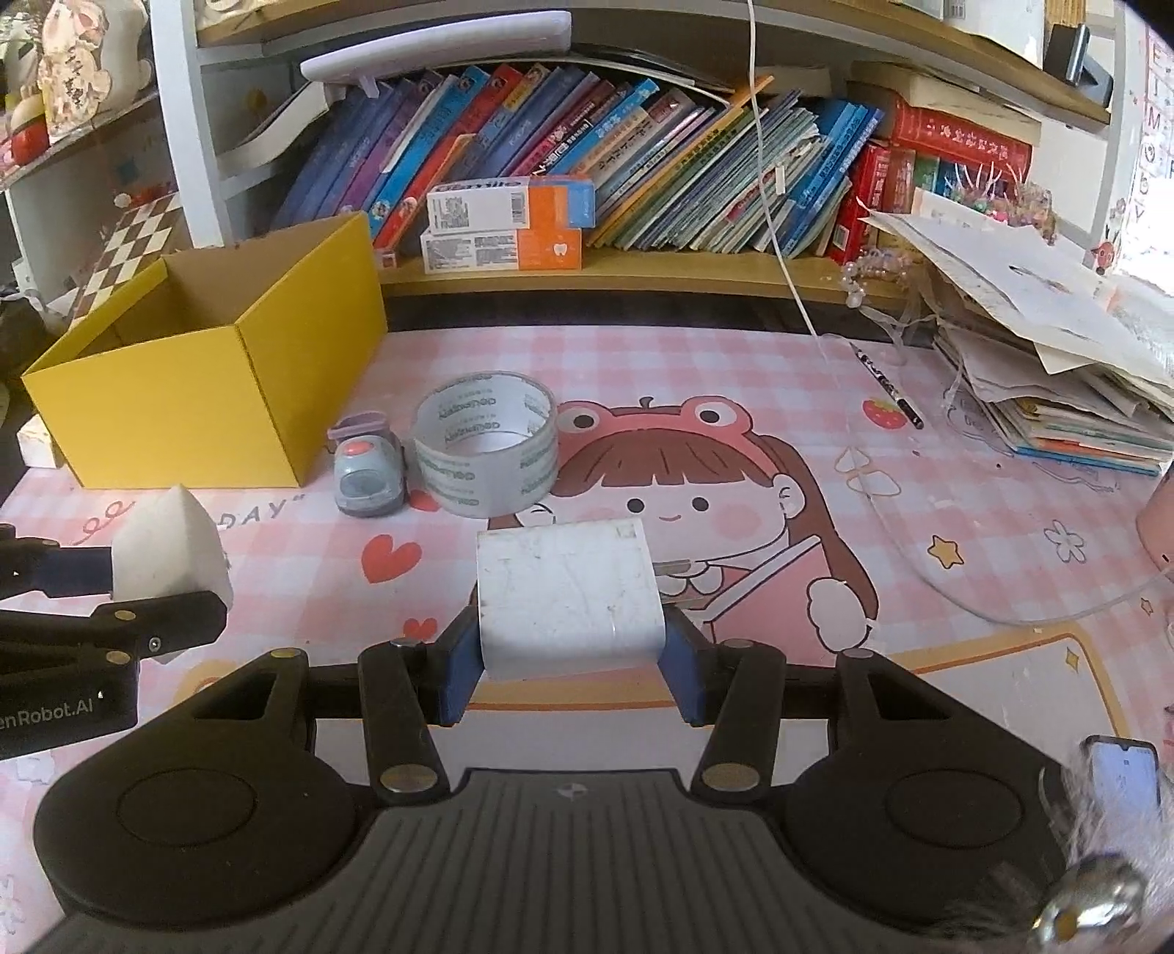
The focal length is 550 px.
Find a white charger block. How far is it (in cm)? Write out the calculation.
Position in the image: (569, 597)
Opposite edges: (479, 607), (657, 590)
Size in the image = √((657 − 479)² + (607 − 590)²) = 179 px
Real size ≈ 4.5 cm
Depth = focal length × real size / size in the image = 550 × 4.5 / 179 = 13.8 cm
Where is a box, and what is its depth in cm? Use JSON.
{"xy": [527, 200], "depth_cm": 42.1}
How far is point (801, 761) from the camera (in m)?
0.190
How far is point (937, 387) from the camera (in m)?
0.401
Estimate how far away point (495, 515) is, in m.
0.299
